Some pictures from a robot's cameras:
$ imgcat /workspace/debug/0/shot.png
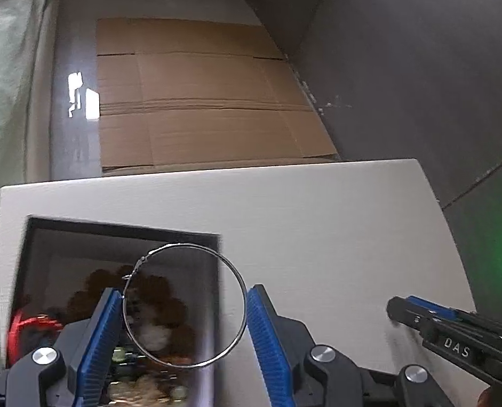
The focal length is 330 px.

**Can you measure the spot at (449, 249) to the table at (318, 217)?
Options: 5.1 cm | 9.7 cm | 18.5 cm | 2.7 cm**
18.5 cm

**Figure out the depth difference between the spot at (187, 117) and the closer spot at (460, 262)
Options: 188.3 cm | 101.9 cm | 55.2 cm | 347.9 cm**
55.2 cm

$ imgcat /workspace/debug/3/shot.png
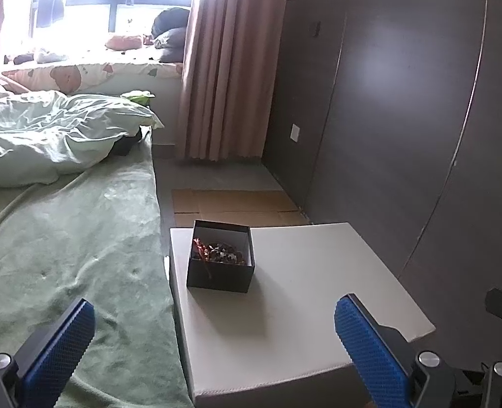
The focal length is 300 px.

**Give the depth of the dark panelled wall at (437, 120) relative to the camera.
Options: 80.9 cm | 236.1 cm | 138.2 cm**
80.9 cm

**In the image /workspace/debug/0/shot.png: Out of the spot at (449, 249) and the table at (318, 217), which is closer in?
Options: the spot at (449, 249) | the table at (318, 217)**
the table at (318, 217)

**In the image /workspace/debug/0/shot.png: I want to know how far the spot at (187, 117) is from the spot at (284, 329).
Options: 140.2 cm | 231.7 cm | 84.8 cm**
84.8 cm

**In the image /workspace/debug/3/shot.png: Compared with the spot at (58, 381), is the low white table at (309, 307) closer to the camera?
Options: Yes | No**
No

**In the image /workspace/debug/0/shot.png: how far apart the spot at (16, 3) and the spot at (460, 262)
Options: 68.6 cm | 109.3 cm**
68.6 cm

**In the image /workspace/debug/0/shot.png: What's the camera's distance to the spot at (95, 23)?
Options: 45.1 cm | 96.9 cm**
96.9 cm

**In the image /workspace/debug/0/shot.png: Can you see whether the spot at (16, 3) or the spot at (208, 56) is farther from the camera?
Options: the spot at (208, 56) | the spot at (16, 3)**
the spot at (208, 56)

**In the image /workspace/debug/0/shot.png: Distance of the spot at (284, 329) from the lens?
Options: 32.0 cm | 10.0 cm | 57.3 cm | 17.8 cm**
10.0 cm

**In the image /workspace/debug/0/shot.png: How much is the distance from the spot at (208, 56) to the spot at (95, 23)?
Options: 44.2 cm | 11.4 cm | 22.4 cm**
44.2 cm

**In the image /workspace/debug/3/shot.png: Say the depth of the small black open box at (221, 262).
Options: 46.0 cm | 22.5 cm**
46.0 cm

